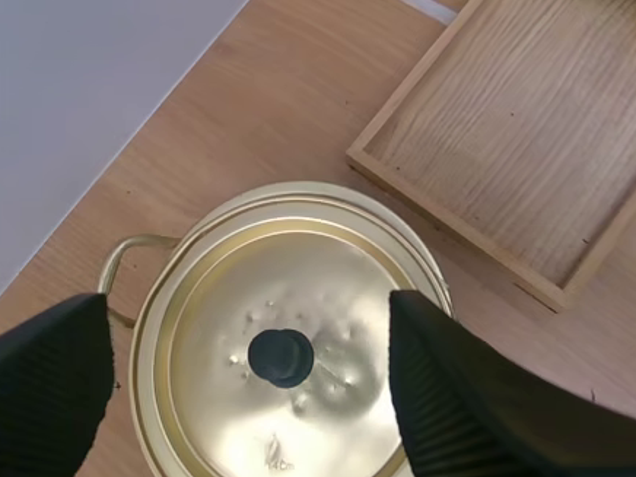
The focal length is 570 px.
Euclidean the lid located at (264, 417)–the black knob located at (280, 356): 4 centimeters
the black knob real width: 3 centimeters
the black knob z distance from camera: 26 centimeters
